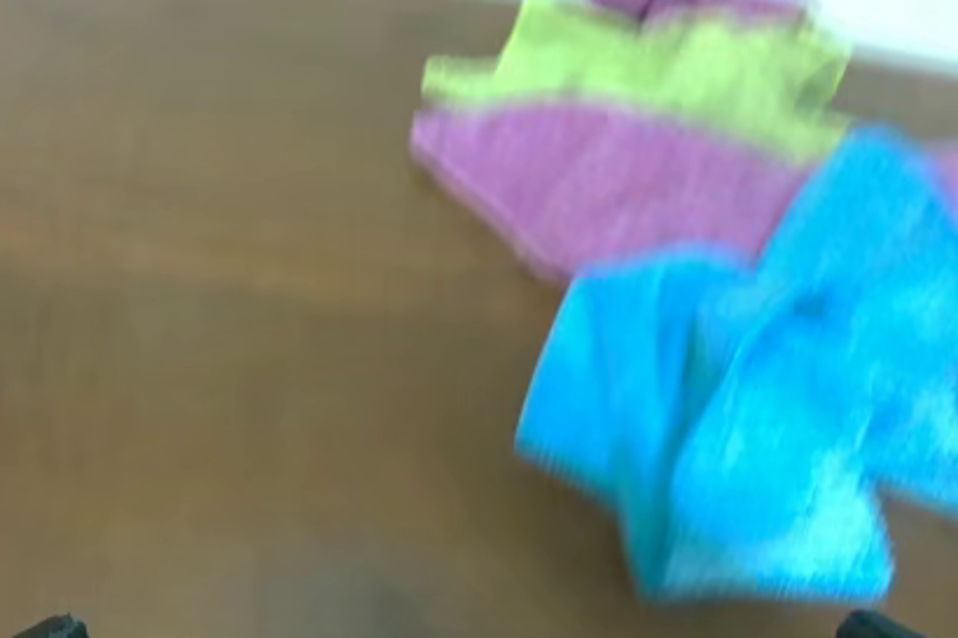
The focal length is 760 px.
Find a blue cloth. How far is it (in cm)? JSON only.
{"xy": [746, 391], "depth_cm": 23.5}
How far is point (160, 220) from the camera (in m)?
0.33
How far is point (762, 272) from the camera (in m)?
0.28
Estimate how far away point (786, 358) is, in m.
0.24
